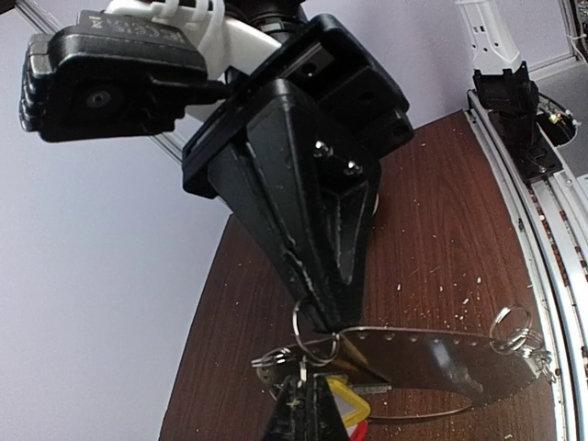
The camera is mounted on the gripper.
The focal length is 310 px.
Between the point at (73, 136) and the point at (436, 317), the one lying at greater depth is the point at (436, 317).
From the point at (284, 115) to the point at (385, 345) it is 8.8 cm.
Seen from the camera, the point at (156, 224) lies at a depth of 71.7 cm.
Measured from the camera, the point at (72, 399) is 41.8 cm away.
